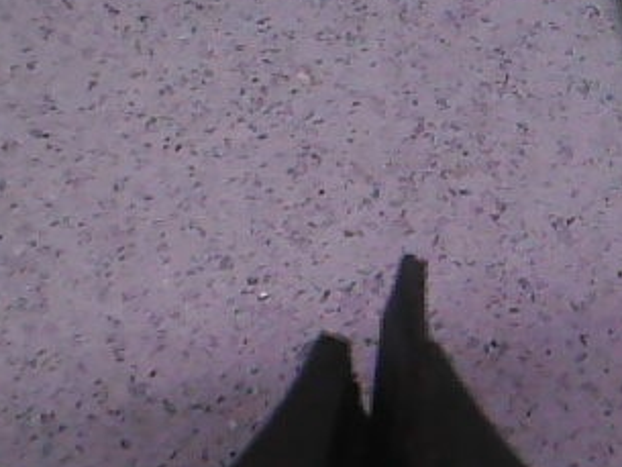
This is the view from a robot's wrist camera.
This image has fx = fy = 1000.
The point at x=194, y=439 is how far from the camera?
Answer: 10.8 in.
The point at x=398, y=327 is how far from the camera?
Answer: 4.8 in.
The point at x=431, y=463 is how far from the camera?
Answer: 3.5 in.
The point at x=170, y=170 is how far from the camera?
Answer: 12.1 in.
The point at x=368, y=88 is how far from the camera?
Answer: 12.5 in.
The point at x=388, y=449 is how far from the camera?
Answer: 4.3 in.
